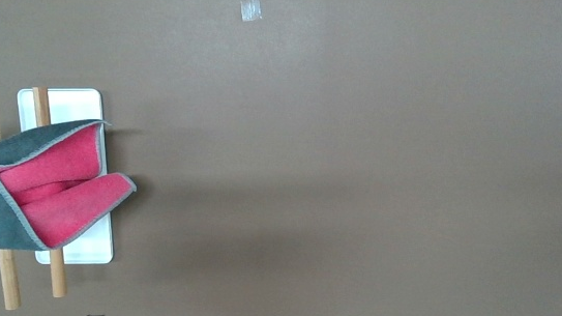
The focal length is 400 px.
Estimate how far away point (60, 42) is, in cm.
50.7
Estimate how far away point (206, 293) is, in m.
0.576
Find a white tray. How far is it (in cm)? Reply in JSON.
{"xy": [70, 104], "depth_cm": 51.7}
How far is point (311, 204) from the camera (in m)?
0.553
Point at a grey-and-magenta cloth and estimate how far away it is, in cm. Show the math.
Pixel: (27, 192)
Endpoints: (22, 248), (29, 129)
Apparent size = sqrt((29 - 22)**2 + (248 - 129)**2) = 119 px
Physical size ~ 12.2 cm
Distance from the camera = focal length * physical size / apparent size = 400 * 12.2 / 119 = 41.0 cm
